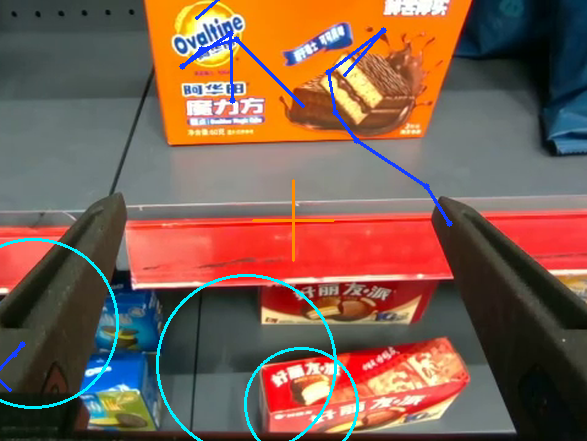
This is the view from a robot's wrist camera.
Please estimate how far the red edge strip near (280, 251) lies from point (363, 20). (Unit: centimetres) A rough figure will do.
approximately 14 cm
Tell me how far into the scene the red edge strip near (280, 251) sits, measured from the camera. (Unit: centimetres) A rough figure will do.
approximately 24 cm
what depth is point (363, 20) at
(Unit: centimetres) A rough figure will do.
approximately 23 cm
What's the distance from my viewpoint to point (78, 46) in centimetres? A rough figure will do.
approximately 39 cm
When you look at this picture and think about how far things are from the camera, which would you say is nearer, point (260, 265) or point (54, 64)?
point (260, 265)
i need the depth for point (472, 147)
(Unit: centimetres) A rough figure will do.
approximately 30 cm
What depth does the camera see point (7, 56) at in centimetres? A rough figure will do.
approximately 36 cm
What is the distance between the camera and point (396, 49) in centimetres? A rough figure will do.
approximately 25 cm
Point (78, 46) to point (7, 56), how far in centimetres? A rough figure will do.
approximately 7 cm
